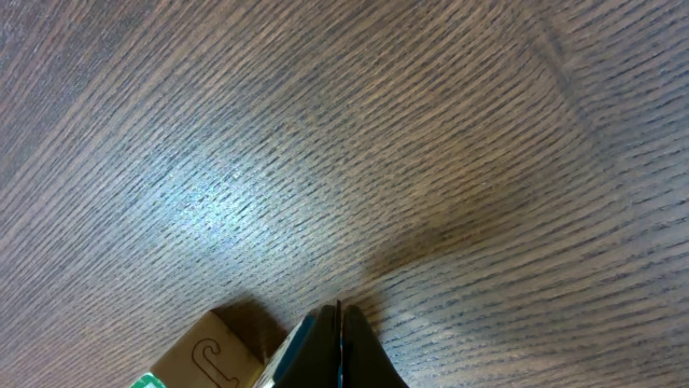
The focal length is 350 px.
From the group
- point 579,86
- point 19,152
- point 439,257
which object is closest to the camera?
point 579,86

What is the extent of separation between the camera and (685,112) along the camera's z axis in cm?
7.5

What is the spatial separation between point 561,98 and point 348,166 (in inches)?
2.14

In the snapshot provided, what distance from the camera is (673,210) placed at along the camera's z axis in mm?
81

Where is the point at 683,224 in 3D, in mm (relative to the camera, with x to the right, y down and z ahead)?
(81, 7, 82)

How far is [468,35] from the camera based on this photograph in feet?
0.268

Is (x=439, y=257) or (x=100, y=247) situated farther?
(x=100, y=247)

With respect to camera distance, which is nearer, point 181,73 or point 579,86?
point 579,86

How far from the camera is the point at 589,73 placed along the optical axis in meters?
0.078

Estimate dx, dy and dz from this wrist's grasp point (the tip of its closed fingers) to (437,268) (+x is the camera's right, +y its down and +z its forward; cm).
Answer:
(2.8, -1.3, 0.5)

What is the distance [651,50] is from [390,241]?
0.074 metres

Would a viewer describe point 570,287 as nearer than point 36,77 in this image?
Yes

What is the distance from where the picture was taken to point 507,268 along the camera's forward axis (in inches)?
3.74

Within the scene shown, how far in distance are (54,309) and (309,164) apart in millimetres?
140

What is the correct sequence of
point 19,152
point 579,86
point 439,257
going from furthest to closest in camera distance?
1. point 19,152
2. point 439,257
3. point 579,86

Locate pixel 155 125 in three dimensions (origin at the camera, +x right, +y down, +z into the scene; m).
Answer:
(-0.059, -0.022, 0.111)

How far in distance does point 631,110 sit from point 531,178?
0.025 metres

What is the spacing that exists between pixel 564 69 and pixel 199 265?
0.401ft

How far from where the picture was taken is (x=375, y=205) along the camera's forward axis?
0.327ft

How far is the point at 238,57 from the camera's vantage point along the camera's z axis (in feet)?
0.320

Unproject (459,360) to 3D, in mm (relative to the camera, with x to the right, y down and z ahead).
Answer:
(36, 52, 107)

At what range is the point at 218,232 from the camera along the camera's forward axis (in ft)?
0.382

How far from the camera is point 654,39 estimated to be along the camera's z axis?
73 mm

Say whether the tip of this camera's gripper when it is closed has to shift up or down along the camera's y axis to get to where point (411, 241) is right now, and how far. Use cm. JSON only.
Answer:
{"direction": "up", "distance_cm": 2.1}

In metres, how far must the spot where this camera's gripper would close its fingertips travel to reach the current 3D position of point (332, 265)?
0.019

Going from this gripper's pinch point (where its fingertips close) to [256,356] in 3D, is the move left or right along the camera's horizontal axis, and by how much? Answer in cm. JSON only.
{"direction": "left", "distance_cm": 3.1}
